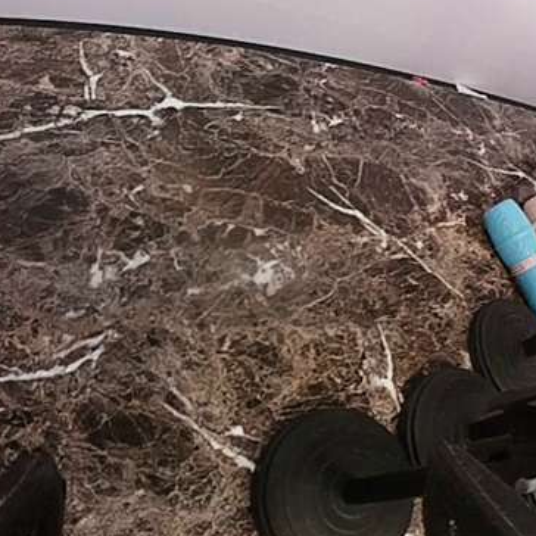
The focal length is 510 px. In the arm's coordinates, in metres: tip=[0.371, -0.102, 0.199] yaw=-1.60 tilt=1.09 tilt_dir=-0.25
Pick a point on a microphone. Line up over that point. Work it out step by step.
Microphone: pixel (511, 233)
Where the gripper would land: (112, 508)
Offset right in the picture ~ 0.344 m
Offset up in the picture ~ 0.229 m
Picture right, in the arm's axes = (cos(yaw), sin(yaw)) = (cos(-1.60), sin(-1.60)) = (-0.029, -1.000)
Picture up, in the arm's axes = (-sin(yaw), cos(yaw)) = (1.000, -0.029)
Move = offset right * picture right + offset up * picture up = 0.344 * (-0.029, -1.000) + 0.229 * (1.000, -0.029) = (0.219, -0.351) m
Goal = tip + move = (0.371, -0.102) + (0.219, -0.351) = (0.590, -0.453) m
Length of the move = sqrt(0.219**2 + (-0.351)**2) = 0.414 m
Lined up to begin with (within 0.02 m)? 0.414 >= 0.02, so no
